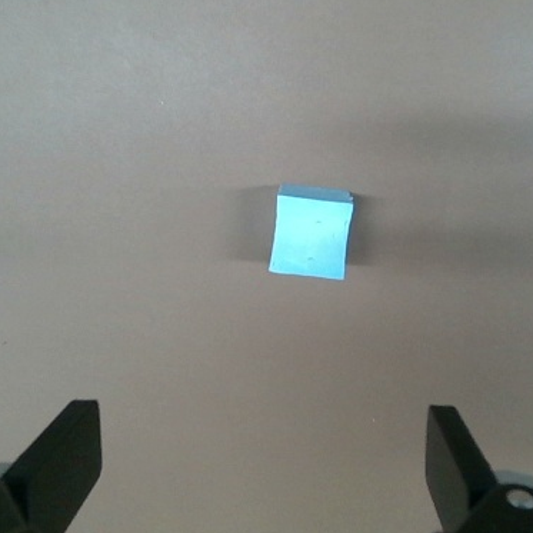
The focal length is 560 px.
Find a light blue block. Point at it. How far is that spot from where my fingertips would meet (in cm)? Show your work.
Where the fingertips would meet: pixel (264, 437), depth: about 16.4 cm
Light blue block: pixel (312, 215), depth: about 42.4 cm
Ahead = object depth - fingertip depth = 42.4 - 16.4 = 26.0 cm
Right of the fingertips: about 2.1 cm
Down from the fingertips: about -7.2 cm
Straight-line distance = sqrt(ahead^2 + right^2 + down^2) = sqrt(26.0^2 + 2.1^2 + (-7.2)^2) = 27.1 cm
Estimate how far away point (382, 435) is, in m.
0.526
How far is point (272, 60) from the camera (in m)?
0.457
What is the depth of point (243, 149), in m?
0.472
